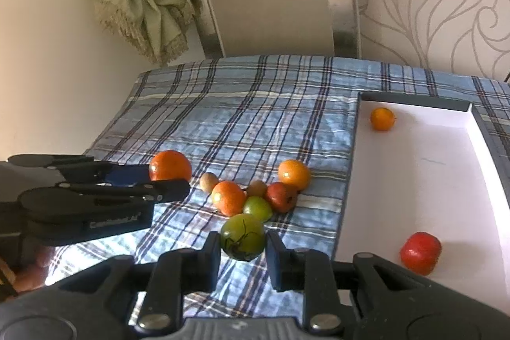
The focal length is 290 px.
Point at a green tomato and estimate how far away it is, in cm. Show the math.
Position in the image: (242, 241)
Opposite edges: (242, 213), (242, 261)
Size in pixels = 261 − 213 = 48 px
Real size ≈ 2.4 cm
Distance = focal length × real size ÷ size in pixels = 290 × 2.4 ÷ 48 = 14.5 cm
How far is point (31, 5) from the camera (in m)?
0.429
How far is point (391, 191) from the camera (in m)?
0.279
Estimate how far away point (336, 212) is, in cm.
28.2
